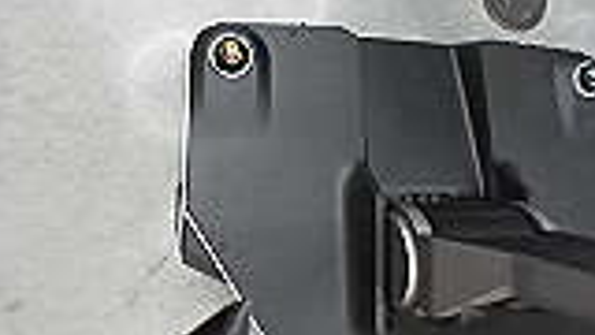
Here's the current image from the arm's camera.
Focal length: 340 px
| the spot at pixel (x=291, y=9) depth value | 741mm |
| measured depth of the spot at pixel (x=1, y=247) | 640mm |
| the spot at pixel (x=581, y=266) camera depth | 224mm |
